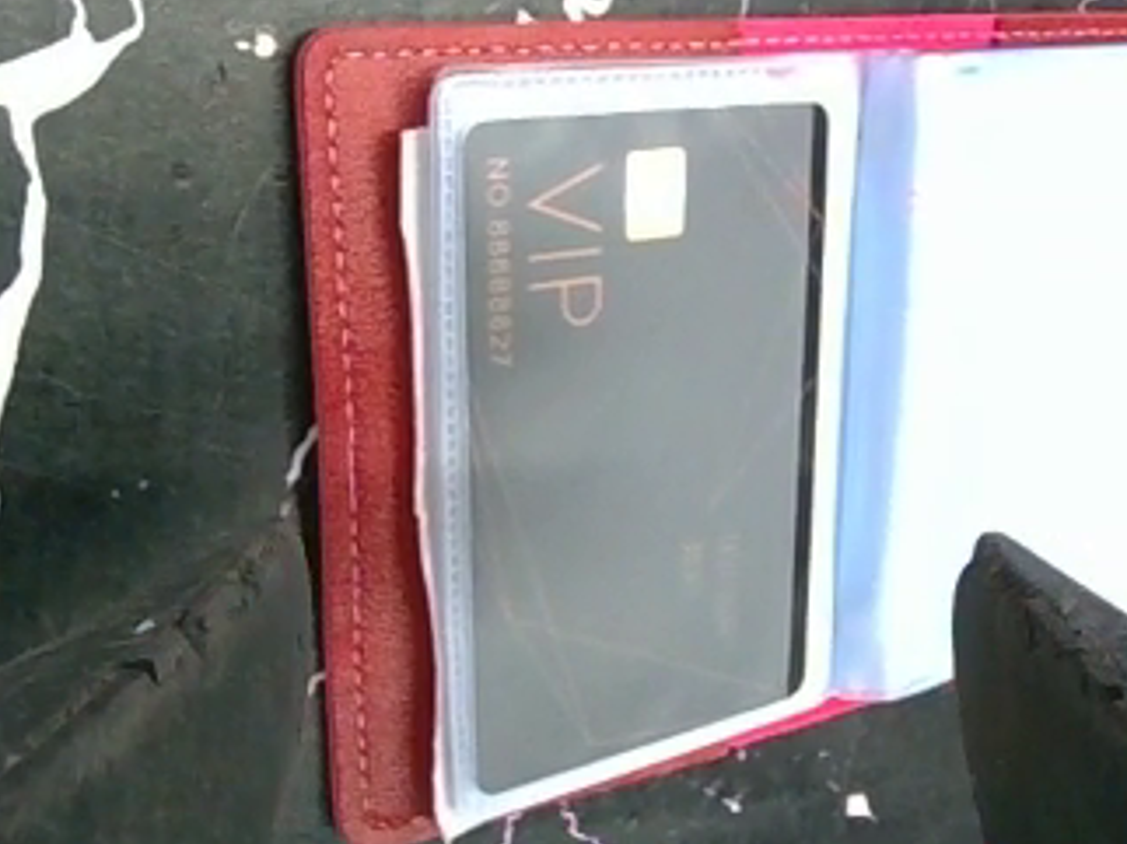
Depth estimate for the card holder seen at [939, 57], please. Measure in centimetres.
I'd say 20.4 cm.
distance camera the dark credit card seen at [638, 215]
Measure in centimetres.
About 18.5 cm from the camera.
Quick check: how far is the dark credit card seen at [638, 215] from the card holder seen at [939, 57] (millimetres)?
Looks like 51 mm.
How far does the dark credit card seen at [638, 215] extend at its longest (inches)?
I'd put the dark credit card seen at [638, 215] at 3.3 in.
